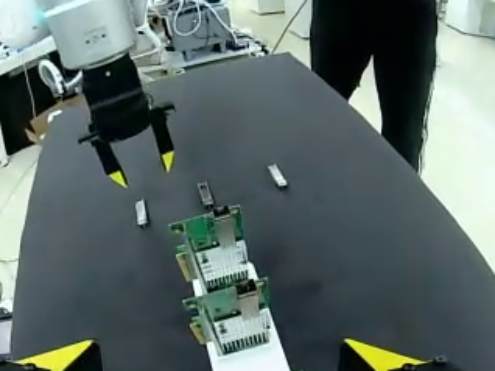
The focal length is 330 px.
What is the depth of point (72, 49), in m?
0.28
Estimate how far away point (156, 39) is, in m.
2.05
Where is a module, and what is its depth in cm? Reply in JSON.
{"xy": [212, 256], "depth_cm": 31.9}
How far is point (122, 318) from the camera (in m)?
0.39
